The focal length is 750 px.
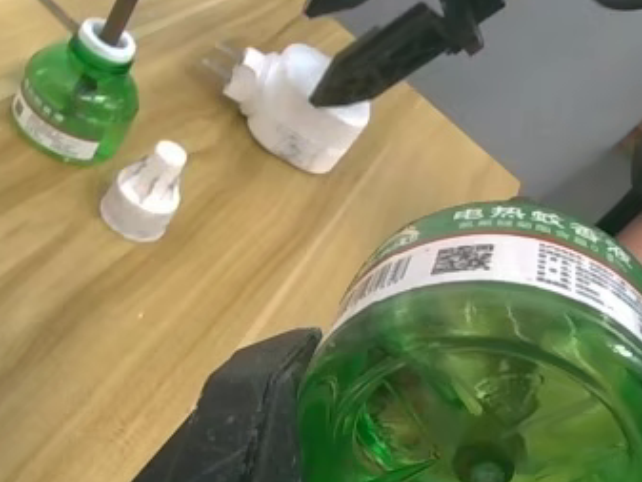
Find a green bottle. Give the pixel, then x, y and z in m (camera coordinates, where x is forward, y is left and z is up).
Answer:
[490, 389], at (0.079, -0.018, -0.016)

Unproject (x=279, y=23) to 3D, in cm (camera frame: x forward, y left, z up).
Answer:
(51.4, 2.6, 14.2)

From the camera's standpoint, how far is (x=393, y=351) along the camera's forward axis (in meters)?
0.080

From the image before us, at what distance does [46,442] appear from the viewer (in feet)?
0.785

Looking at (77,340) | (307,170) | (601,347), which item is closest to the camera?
(601,347)

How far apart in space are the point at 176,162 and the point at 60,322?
0.242ft

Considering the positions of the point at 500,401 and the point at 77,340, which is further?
the point at 77,340

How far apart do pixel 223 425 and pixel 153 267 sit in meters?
0.243

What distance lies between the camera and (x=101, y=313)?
0.283 m

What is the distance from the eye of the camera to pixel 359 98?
36.9 centimetres

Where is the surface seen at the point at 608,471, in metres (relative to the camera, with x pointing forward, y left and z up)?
(0.078, -0.031, -0.025)

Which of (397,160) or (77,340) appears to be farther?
(397,160)

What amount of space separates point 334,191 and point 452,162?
5.42 inches

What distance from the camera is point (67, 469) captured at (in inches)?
9.32

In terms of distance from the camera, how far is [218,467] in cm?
6.8

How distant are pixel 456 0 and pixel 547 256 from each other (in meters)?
0.256

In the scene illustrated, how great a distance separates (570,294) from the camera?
0.249ft

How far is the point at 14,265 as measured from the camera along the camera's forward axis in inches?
10.92
